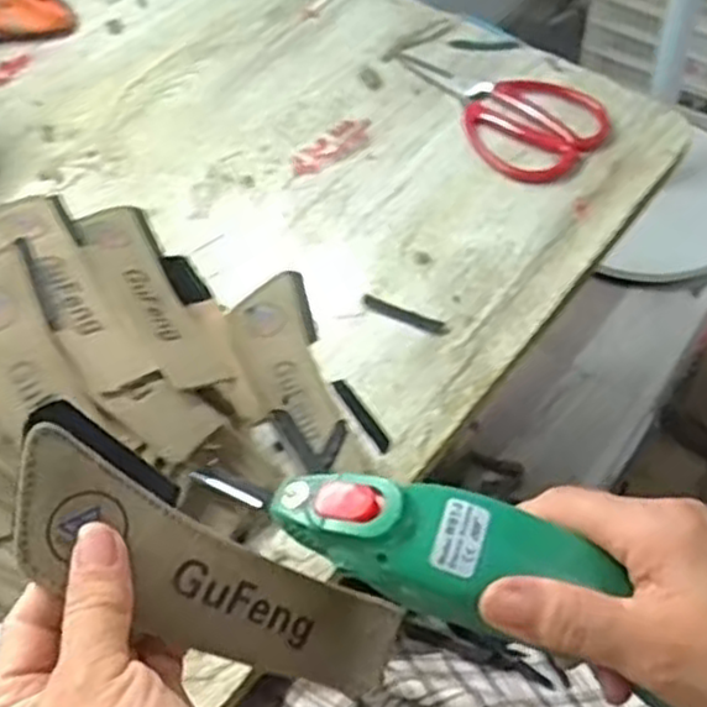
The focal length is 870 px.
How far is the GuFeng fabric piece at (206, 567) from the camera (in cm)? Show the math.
Edges: (21, 461), (378, 685)
Actual size across the line of sight ~ 15.3 cm
Size in the image = sqrt((378 - 21)**2 + (685 - 461)**2) = 421 px
Distance from the camera = focal length * actual size / size in the image = 870 * 15.3 / 421 = 31.6 cm
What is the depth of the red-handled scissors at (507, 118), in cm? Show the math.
Edges: (404, 66), (605, 107)
Actual size across the line of sight ~ 15.7 cm
Size in the image = sqrt((605 - 404)**2 + (107 - 66)**2) = 205 px
Distance from the camera = focal length * actual size / size in the image = 870 * 15.7 / 205 = 66.6 cm
